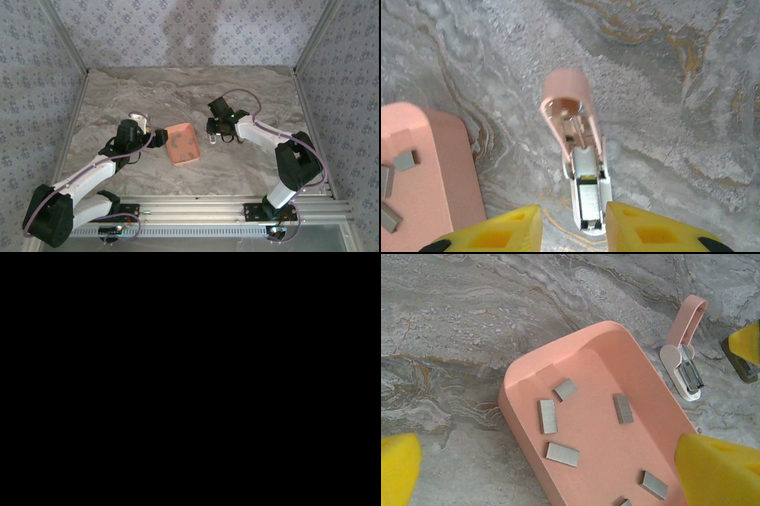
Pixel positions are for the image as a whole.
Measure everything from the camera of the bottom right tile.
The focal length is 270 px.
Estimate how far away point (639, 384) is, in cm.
24.6
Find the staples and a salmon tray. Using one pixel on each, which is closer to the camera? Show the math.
Staples: pixel (548, 416), depth ≈ 21.7 cm
Salmon tray: pixel (558, 355), depth ≈ 24.5 cm
Comparison: 21.7 < 24.5
Closer to the camera: staples
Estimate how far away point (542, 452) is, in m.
0.207
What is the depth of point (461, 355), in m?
0.218
